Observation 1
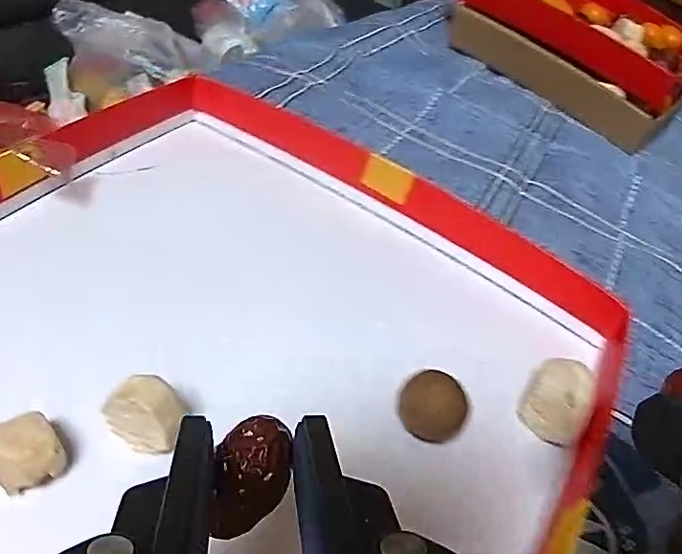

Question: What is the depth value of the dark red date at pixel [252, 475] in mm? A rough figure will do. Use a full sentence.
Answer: The z-distance from the camera to the dark red date at pixel [252, 475] is 121 millimeters.

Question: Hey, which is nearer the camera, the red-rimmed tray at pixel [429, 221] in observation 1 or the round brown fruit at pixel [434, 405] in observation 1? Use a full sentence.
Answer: Between the red-rimmed tray at pixel [429, 221] in observation 1 and the round brown fruit at pixel [434, 405] in observation 1, the one that comes first in depth is the round brown fruit.

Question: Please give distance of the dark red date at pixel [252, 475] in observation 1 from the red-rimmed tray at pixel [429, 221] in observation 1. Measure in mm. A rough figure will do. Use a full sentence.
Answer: The dark red date at pixel [252, 475] in observation 1 and the red-rimmed tray at pixel [429, 221] in observation 1 sit about 194 millimeters from each other.

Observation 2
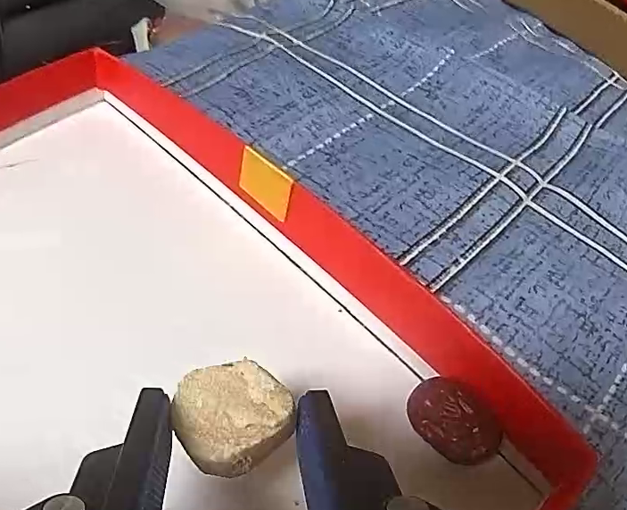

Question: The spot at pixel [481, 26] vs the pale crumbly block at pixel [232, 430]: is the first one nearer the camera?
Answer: no

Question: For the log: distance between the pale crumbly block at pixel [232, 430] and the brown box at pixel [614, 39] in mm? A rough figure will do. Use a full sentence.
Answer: The direct distance between the pale crumbly block at pixel [232, 430] and the brown box at pixel [614, 39] works out to 329 millimeters.

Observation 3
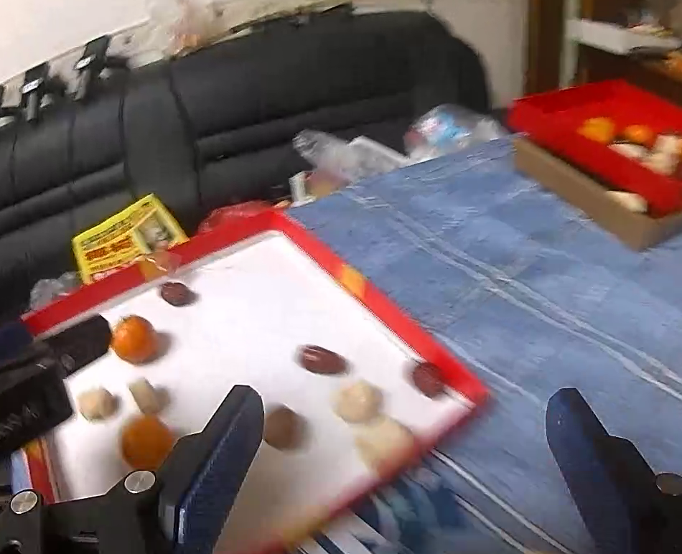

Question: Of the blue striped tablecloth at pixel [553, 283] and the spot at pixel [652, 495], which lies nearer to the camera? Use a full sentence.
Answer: Of the two, the blue striped tablecloth at pixel [553, 283] and the spot at pixel [652, 495], the one nearest the camera is the spot at pixel [652, 495].

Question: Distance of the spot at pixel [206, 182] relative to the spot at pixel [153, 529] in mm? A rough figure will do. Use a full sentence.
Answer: As the crow flies, the spot at pixel [153, 529] to the spot at pixel [206, 182] is 1133 millimeters.

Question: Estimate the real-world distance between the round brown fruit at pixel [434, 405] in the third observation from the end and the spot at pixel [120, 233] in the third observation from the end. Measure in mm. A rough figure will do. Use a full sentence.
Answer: The straight-line distance between the round brown fruit at pixel [434, 405] in the third observation from the end and the spot at pixel [120, 233] in the third observation from the end is 151 millimeters.

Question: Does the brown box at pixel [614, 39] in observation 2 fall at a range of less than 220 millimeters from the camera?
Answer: no

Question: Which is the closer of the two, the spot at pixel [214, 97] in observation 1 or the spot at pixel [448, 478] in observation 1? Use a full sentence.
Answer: Comparing the spot at pixel [214, 97] in observation 1 with the spot at pixel [448, 478] in observation 1, the nearer to the camera is the spot at pixel [448, 478] in observation 1.

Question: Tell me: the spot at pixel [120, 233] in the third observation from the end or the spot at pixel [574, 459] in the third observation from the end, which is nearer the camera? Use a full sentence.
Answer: From the camera's viewpoint, the closer of the spot at pixel [120, 233] in the third observation from the end and the spot at pixel [574, 459] in the third observation from the end is the spot at pixel [574, 459] in the third observation from the end.

